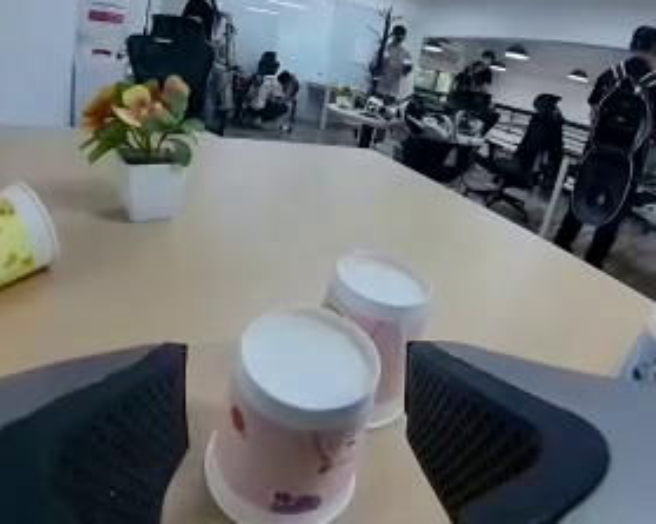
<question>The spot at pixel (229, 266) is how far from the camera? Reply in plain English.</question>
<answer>From the lens, the spot at pixel (229, 266) is about 32.7 cm away.</answer>
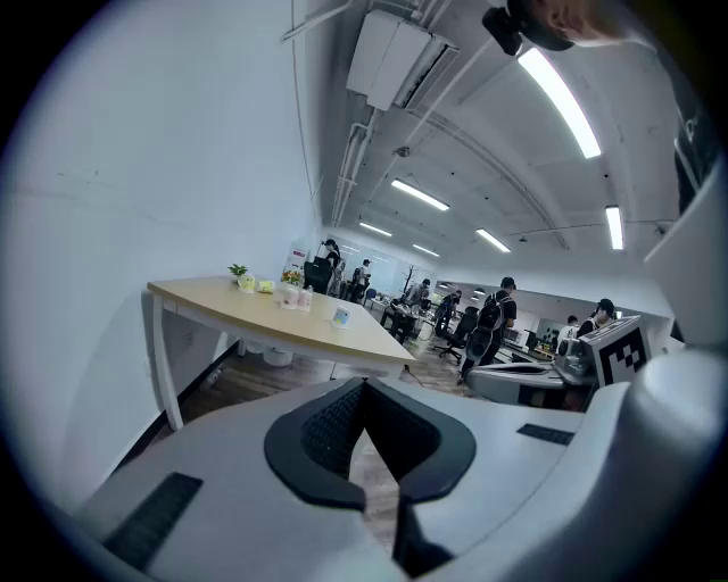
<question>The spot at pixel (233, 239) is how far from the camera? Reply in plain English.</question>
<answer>From the lens, the spot at pixel (233, 239) is about 95.3 cm away.</answer>
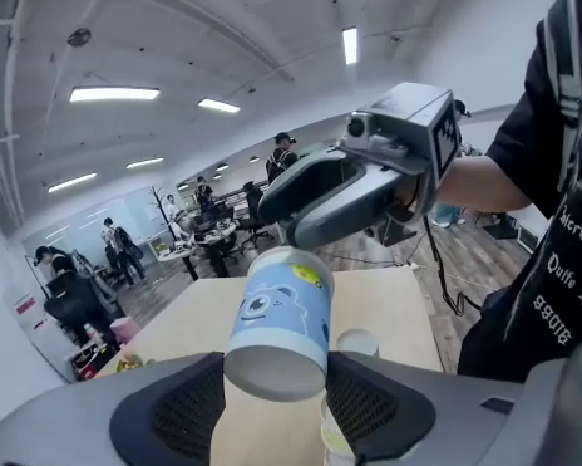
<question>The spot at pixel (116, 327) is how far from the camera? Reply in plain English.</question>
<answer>From the lens, the spot at pixel (116, 327) is about 109.2 cm away.</answer>
